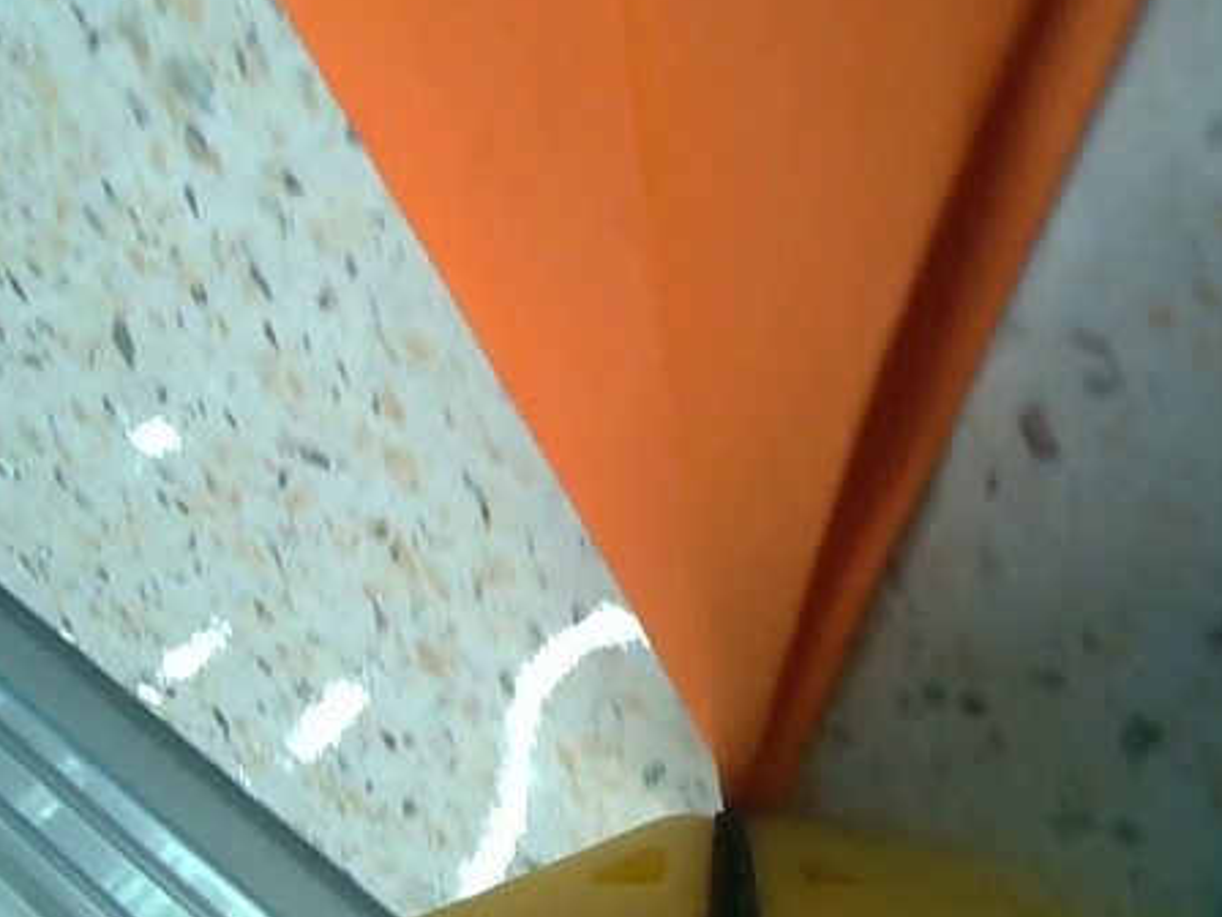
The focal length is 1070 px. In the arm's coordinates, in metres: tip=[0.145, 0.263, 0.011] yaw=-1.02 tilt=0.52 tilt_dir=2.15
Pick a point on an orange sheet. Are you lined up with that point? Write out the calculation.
Orange sheet: pixel (721, 91)
Going straight down, the gripper lands at: (754, 834)
Error right in the image ≈ 0.000 m
Error up in the image ≈ 0.065 m
Image right, in the arm's axes = (cos(yaw), sin(yaw)) = (cos(-1.02), sin(-1.02)) = (0.523, -0.852)
Image up, in the arm's axes = (-sin(yaw), cos(yaw)) = (0.852, 0.523)
Move = error right * image right + error up * image up = 0.000 * (0.523, -0.852) + 0.065 * (0.852, 0.523) = (0.055, 0.034) m
New position = tip + move = (0.145, 0.263) + (0.055, 0.034) = (0.200, 0.297) m
Distance to move = sqrt(0.055^2 + 0.034^2) = 0.065 m
Lined up (within 0.02 m)? 0.065 >= 0.02, so no
